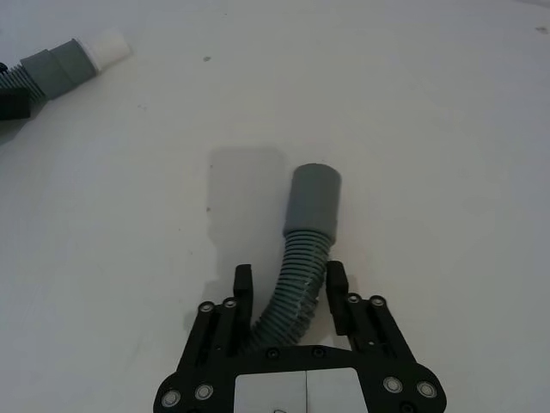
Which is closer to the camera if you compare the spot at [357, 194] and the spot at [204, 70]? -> The spot at [357, 194] sits closer.
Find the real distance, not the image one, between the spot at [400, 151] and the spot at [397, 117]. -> My estimate is 2.7cm.
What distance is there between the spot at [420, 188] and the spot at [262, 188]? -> Estimated: 9.0cm.
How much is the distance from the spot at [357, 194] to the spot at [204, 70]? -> Best guess: 14.5cm.
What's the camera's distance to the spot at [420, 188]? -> I'd say 19.0cm.
